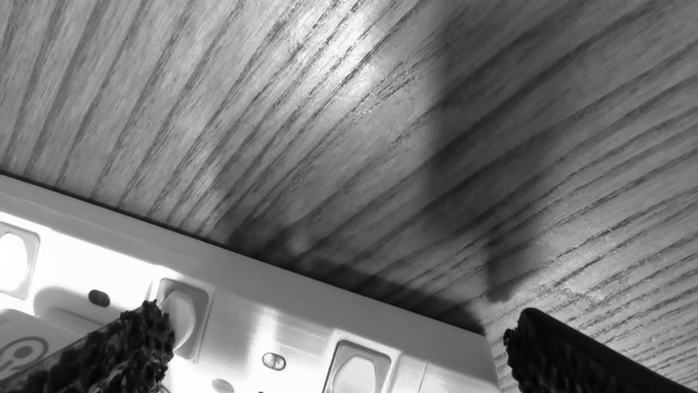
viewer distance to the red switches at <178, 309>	99 mm
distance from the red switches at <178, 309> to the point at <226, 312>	14 mm
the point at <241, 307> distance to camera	98 mm
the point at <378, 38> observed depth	84 mm
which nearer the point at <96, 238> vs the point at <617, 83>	the point at <617, 83>
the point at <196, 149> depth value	104 mm
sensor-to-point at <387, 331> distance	100 mm
